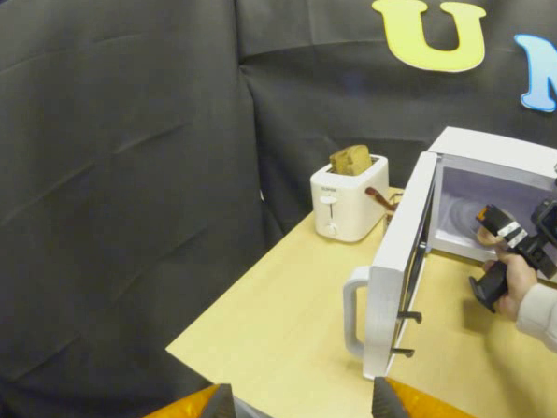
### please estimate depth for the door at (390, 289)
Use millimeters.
284 millimeters

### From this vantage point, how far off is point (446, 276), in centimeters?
56.1 centimeters

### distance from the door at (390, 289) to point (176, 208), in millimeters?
759 millimeters

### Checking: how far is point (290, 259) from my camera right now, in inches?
28.6 inches

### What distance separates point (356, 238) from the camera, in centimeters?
71.8 centimeters

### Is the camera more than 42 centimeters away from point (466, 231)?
yes

